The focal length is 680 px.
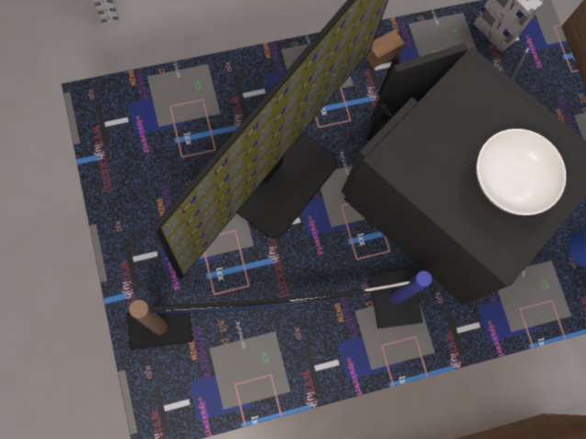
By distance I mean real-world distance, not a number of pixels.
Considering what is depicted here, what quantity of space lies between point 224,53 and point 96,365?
3.582ft

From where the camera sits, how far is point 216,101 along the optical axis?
55.89 inches

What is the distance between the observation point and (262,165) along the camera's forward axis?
1.163 meters

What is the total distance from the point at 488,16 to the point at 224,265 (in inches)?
30.12

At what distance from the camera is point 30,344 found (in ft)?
6.754

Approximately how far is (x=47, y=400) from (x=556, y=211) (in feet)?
5.102

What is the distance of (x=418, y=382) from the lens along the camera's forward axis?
2.108 meters

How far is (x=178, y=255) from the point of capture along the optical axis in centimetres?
105.8

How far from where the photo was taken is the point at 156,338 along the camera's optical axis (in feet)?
4.177

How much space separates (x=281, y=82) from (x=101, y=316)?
138.5cm

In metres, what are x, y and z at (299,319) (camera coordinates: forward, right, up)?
(1.316, 0.013, -0.193)

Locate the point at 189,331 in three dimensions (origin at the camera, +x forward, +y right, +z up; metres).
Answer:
(1.281, -0.193, -0.210)

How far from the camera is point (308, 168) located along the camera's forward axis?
1.385 meters

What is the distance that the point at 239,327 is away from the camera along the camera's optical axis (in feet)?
4.277

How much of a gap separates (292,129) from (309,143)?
215 mm

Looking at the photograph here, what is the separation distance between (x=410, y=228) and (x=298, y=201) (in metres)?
0.246

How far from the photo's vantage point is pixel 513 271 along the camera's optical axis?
1.125m

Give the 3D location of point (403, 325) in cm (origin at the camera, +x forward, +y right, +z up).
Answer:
(131.4, 21.2, -20.3)
